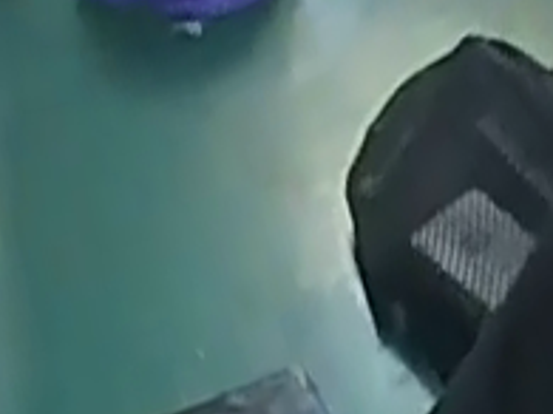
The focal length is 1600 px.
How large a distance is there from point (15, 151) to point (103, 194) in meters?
0.05

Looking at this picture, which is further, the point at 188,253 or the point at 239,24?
the point at 239,24

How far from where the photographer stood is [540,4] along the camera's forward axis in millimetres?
938

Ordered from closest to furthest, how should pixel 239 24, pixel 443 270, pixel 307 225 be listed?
pixel 443 270 < pixel 307 225 < pixel 239 24

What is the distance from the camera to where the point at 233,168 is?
2.813ft

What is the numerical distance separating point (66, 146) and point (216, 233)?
3.59 inches

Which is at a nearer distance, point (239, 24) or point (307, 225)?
point (307, 225)

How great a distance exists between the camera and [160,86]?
881 millimetres

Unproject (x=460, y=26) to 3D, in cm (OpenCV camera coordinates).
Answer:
(10.7, -10.5, 92.9)

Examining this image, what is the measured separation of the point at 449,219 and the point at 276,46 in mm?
211

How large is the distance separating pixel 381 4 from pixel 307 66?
6.1 cm

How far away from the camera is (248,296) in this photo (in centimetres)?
80.8

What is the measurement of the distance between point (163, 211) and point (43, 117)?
3.16 inches

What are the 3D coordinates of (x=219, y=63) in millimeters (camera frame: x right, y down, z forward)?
(-32, -80, 898)

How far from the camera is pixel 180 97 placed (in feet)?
2.90

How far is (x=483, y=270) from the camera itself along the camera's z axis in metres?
0.74

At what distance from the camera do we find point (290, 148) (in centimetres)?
84.7

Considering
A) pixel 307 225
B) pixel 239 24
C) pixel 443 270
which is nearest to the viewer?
pixel 443 270

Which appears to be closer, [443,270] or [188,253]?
[443,270]

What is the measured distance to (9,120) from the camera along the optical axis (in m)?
0.83

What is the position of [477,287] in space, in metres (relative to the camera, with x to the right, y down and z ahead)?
(0.093, 0.037, 0.740)

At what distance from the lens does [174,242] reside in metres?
0.82

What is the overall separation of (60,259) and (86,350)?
1.90 inches
